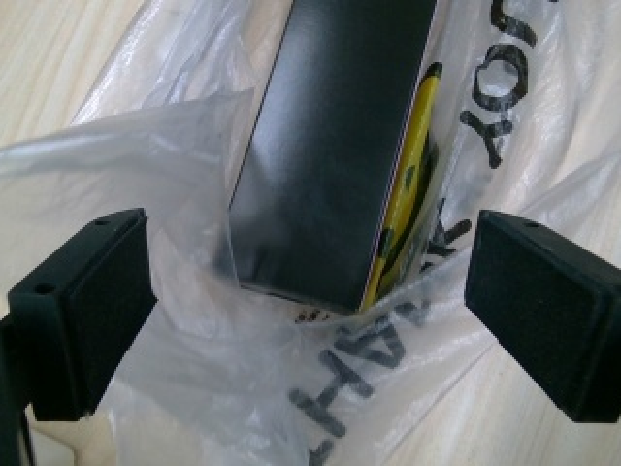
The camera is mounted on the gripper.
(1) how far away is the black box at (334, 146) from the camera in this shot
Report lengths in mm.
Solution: 153
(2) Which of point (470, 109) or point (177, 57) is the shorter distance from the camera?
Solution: point (470, 109)
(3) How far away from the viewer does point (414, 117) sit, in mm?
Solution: 169
